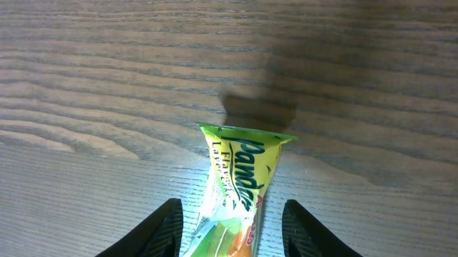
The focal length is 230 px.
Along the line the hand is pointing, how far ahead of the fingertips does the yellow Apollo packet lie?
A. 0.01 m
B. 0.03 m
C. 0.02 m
B.

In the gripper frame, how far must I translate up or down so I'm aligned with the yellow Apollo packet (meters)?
0.01 m up

